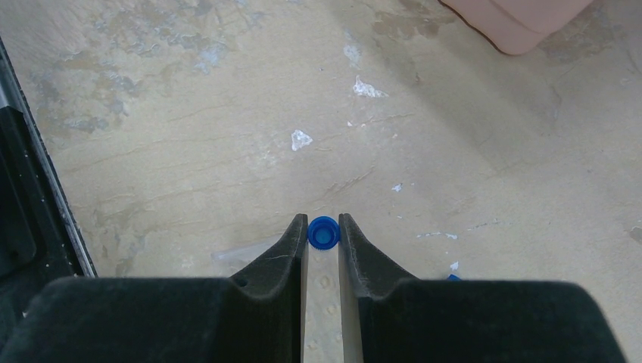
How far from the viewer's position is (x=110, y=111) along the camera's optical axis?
267 millimetres

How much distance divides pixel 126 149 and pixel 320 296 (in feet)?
0.625

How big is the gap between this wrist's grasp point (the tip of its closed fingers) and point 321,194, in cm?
10.4

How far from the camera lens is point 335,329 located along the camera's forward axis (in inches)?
9.04

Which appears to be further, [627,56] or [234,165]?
[627,56]

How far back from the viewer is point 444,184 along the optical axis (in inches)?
10.08

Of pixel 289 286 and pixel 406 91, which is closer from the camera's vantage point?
pixel 289 286

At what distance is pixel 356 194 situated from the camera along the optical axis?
0.831 ft

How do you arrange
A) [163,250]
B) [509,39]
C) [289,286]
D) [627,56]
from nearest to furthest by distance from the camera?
[289,286] → [163,250] → [509,39] → [627,56]

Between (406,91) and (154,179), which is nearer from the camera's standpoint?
(154,179)

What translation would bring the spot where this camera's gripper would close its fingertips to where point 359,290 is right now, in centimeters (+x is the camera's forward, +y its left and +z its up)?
(-8.4, -0.8, -0.6)

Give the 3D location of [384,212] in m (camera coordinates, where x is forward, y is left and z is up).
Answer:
(0.250, -0.043, -0.019)

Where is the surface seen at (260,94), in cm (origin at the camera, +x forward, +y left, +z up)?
(27.2, 5.5, 7.6)

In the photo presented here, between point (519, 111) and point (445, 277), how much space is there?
0.152 m

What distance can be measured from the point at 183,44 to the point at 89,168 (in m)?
0.128

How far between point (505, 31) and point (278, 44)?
186 mm

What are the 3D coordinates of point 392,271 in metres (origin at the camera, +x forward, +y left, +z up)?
(0.084, -0.017, -0.022)

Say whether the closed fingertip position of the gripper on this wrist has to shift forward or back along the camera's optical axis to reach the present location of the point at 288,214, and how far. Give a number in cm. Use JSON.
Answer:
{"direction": "forward", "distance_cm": 9.9}

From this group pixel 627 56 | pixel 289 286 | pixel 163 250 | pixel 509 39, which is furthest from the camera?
pixel 627 56

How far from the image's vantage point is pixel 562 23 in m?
0.234

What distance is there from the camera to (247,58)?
28.0 cm

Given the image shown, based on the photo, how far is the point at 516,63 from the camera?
0.927 ft

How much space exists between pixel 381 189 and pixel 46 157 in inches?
10.44

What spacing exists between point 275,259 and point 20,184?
26.8 cm

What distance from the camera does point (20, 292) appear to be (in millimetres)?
228

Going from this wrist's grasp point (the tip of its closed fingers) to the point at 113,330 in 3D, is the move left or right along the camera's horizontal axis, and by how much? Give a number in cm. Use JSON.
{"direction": "left", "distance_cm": 1.9}

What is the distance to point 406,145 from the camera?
0.263 metres
